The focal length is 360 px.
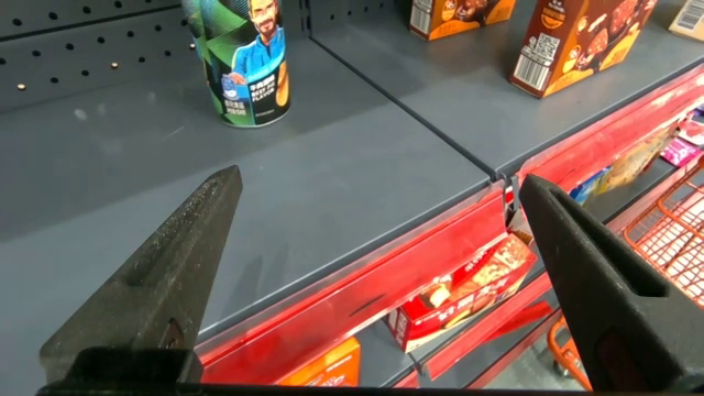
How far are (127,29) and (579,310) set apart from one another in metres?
0.389

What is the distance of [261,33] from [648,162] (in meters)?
0.928

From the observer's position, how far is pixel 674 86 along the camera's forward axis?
35.8cm

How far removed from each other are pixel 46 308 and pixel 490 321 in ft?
2.029

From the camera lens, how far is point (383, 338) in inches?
23.75

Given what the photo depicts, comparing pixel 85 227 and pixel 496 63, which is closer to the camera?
pixel 85 227

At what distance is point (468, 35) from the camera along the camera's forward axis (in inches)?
16.87

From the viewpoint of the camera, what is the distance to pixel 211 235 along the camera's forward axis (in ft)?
0.341

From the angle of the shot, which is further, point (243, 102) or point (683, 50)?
point (683, 50)

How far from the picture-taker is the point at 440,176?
26.6cm

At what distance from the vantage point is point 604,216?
766 millimetres

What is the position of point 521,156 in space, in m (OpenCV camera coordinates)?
(0.135, -0.033, 0.282)

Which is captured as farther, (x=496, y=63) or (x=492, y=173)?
(x=496, y=63)

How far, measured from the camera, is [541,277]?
67.6cm

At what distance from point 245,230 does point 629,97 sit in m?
0.362

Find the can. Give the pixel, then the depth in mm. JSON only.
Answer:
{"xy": [244, 61], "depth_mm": 260}

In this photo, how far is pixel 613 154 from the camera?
1.081 feet

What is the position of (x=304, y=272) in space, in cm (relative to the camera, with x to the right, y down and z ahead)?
(-2.4, 4.1, 21.0)
